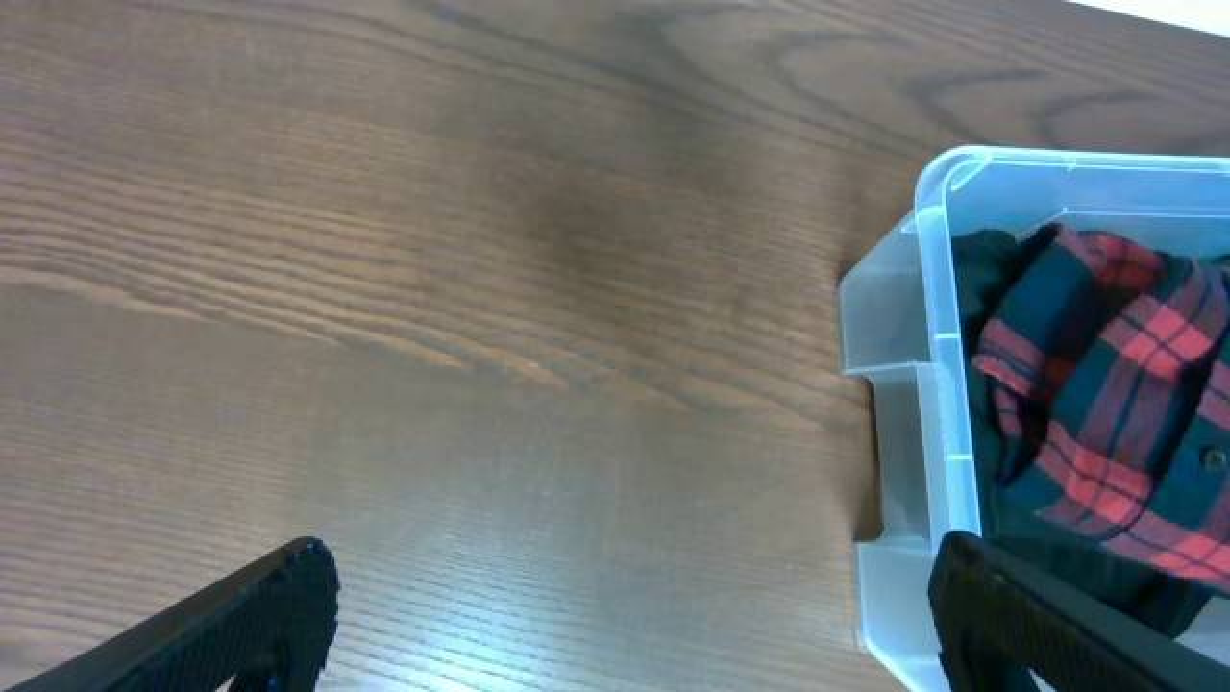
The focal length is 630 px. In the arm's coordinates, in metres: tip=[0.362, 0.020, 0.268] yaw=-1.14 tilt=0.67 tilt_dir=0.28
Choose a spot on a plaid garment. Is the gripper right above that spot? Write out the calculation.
Plaid garment: at (1100, 354)
Where the gripper would land: (563, 499)
Offset right in the image ≈ 0.251 m
Offset up in the image ≈ 0.072 m
Image right, in the arm's axes = (cos(yaw), sin(yaw)) = (cos(-1.14), sin(-1.14)) = (0.418, -0.909)
Image up, in the arm's axes = (-sin(yaw), cos(yaw)) = (0.909, 0.418)
Move = offset right × image right + offset up × image up = 0.251 × (0.418, -0.909) + 0.072 × (0.909, 0.418) = (0.170, -0.198) m
Target = tip + move = (0.362, 0.020) + (0.170, -0.198) = (0.532, -0.178) m
Length of the move = √(0.170² + (-0.198)²) = 0.261 m
Lined up (within 0.02 m)? 0.261 ≥ 0.02, so no
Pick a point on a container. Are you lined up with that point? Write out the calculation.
Container: at (1156, 198)
Where the gripper would land: (563, 499)
Offset right in the image ≈ 0.283 m
Offset up in the image ≈ 0.148 m
Image right, in the arm's axes = (cos(yaw), sin(yaw)) = (cos(-1.14), sin(-1.14)) = (0.418, -0.909)
Image up, in the arm's axes = (-sin(yaw), cos(yaw)) = (0.909, 0.418)
Move = offset right × image right + offset up × image up = 0.283 × (0.418, -0.909) + 0.148 × (0.909, 0.418) = (0.253, -0.195) m
Target = tip + move = (0.362, 0.020) + (0.253, -0.195) = (0.615, -0.175) m
Length of the move = √(0.253² + (-0.195)²) = 0.319 m
Lined up (within 0.02 m)? 0.319 ≥ 0.02, so no
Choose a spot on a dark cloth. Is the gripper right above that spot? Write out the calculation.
Dark cloth: at (1159, 598)
Where the gripper would land: (563, 499)
Offset right in the image ≈ 0.318 m
Offset up in the image ≈ -0.049 m
Image right, in the arm's axes = (cos(yaw), sin(yaw)) = (cos(-1.14), sin(-1.14)) = (0.418, -0.909)
Image up, in the arm's axes = (-sin(yaw), cos(yaw)) = (0.909, 0.418)
Move = offset right × image right + offset up × image up = 0.318 × (0.418, -0.909) + (-0.049) × (0.909, 0.418) = (0.088, -0.310) m
Target = tip + move = (0.362, 0.020) + (0.088, -0.310) = (0.450, -0.290) m
Length of the move = √(0.088² + (-0.310)²) = 0.322 m
Lined up (within 0.02 m)? 0.322 ≥ 0.02, so no
